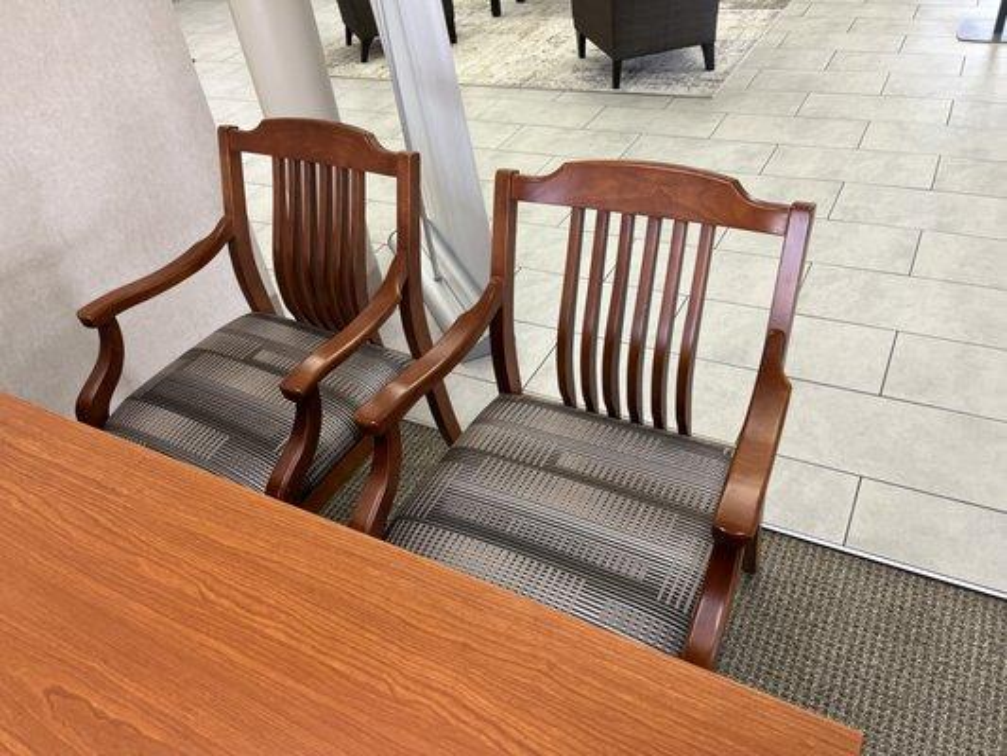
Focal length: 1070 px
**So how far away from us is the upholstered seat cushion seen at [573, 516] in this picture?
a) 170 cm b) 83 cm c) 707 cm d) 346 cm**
a)

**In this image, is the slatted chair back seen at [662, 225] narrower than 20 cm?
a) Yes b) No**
b)

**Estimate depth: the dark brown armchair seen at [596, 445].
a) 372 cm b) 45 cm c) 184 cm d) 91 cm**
c)

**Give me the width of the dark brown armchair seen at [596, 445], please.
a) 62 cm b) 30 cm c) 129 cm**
a)

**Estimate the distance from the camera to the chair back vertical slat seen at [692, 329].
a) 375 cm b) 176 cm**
b)

